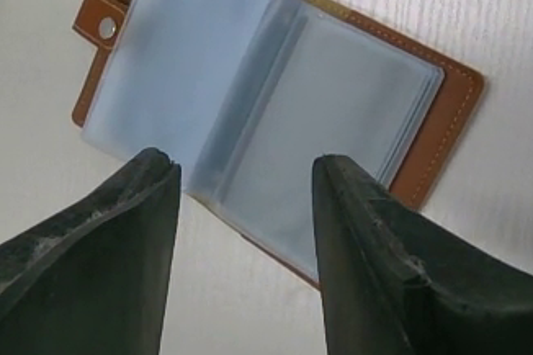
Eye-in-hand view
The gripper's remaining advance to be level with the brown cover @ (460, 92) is 2.6 in.
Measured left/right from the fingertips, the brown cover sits 2.9 in right.
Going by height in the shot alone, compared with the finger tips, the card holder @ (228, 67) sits higher.
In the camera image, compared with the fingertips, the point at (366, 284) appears lower.
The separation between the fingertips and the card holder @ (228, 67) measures 4.5 in.
